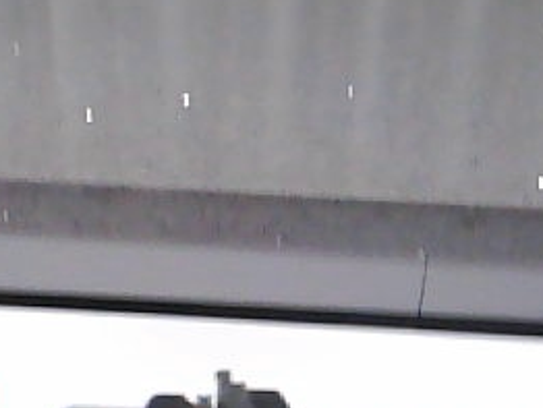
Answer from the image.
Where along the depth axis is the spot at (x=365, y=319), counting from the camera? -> Looks like 64.0 centimetres.
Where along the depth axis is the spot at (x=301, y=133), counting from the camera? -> Looks like 67.8 centimetres.
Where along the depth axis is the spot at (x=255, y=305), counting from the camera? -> Looks like 63.9 centimetres.
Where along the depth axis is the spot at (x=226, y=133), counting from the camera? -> Looks like 67.3 centimetres.
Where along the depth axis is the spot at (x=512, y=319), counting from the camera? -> Looks like 63.6 centimetres.
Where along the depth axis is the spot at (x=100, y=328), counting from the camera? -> Looks like 62.6 centimetres.
